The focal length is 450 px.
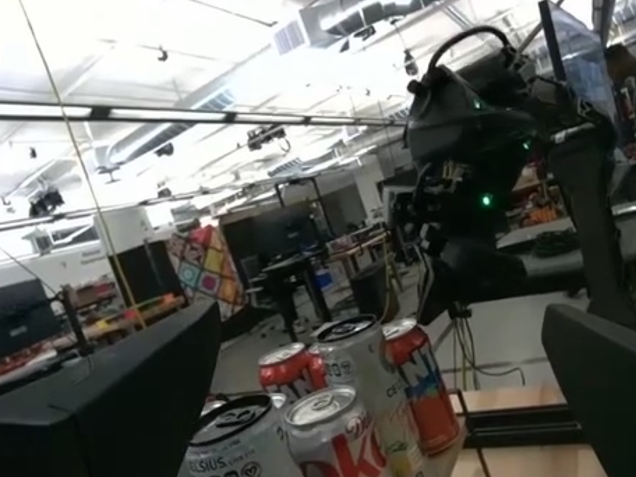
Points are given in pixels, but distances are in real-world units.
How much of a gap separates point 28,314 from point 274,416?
130.43 inches

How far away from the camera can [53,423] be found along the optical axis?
56 mm

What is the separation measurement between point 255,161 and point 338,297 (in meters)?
1.88

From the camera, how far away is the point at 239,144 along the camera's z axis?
540.7 centimetres

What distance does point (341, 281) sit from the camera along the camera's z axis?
5032 millimetres

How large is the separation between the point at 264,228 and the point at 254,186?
104.8cm

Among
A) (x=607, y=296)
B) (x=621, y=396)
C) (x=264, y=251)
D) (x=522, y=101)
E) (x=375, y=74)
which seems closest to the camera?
(x=621, y=396)

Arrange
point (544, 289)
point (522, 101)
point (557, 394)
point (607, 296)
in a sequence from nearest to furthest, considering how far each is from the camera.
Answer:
point (522, 101) → point (607, 296) → point (557, 394) → point (544, 289)

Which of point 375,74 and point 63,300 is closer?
point 63,300

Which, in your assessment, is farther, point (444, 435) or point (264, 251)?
point (264, 251)

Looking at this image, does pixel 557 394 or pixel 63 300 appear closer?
pixel 557 394

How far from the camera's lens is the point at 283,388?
478 millimetres

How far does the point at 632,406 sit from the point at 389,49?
5.51 meters

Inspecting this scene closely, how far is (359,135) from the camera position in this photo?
5.33 m

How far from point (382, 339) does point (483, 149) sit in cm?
17.9

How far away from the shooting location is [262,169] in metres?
5.41

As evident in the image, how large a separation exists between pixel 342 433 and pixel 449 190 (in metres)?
0.23

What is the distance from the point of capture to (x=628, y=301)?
0.53m

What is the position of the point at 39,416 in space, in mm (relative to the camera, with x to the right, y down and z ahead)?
(-34, 22, 57)

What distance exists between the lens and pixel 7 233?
195.15 inches

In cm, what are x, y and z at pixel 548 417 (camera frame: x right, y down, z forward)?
(33.8, 26.3, 63.6)

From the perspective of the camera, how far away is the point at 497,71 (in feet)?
1.31

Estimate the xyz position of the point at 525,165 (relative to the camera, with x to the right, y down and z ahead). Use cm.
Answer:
(19.0, -6.7, 40.2)
